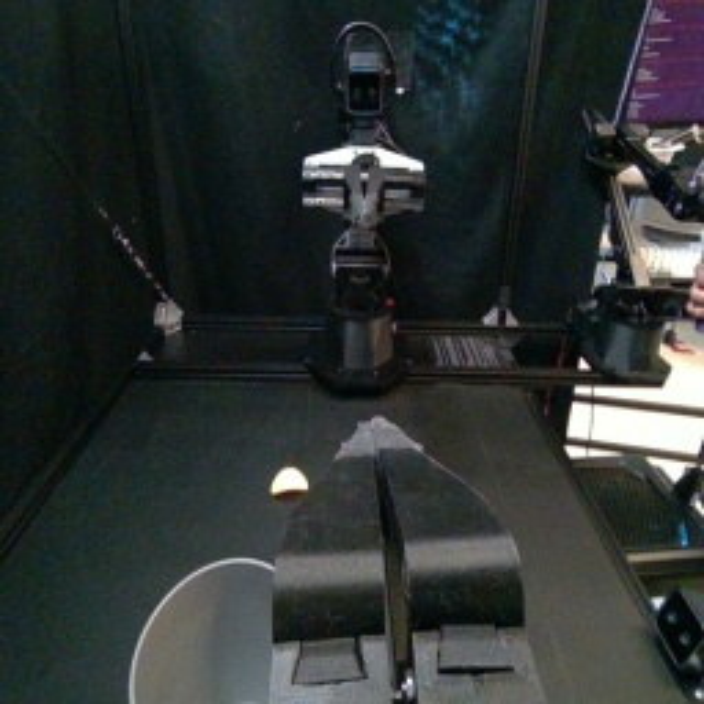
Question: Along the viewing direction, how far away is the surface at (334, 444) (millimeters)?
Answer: 675 mm, roughly.

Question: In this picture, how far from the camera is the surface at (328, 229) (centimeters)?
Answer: I'd estimate 102.9 cm.

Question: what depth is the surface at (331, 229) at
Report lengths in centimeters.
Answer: The camera is 102.8 cm from the surface at (331, 229).

